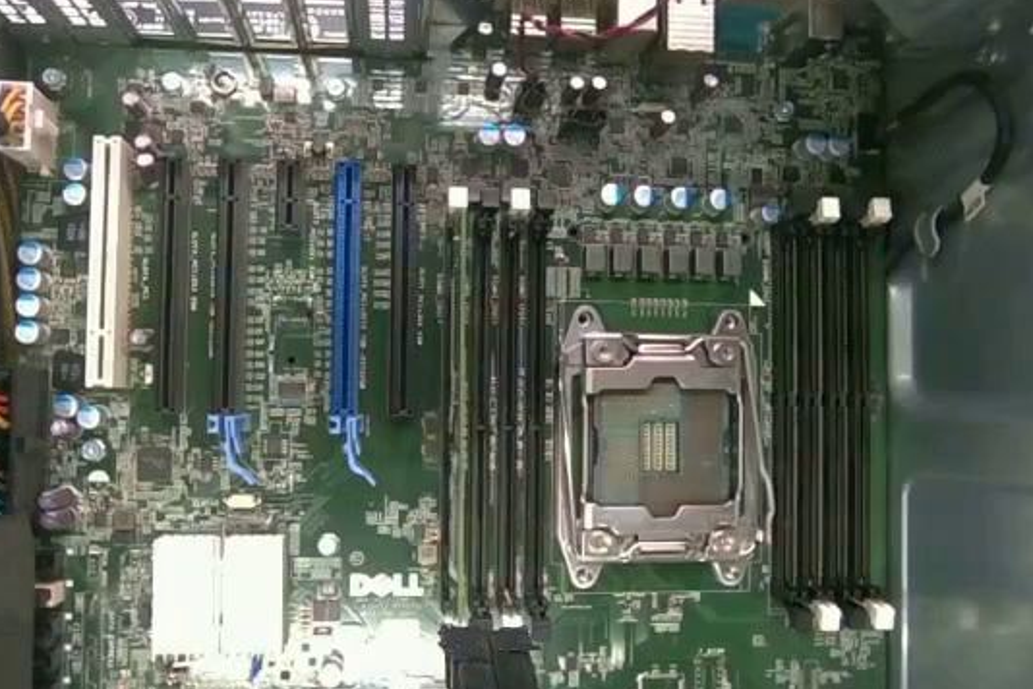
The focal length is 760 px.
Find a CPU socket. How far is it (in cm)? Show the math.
Position in the image: (660, 467)
Endpoints: (664, 335), (664, 562)
Apparent span = 562 - 335 = 227 px
True span ~ 8.4 cm
Depth = focal length * true span / apparent span = 760 * 8.4 / 227 = 28.1 cm
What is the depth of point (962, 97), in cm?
25.7
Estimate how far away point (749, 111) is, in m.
0.296
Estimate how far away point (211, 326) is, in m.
0.275
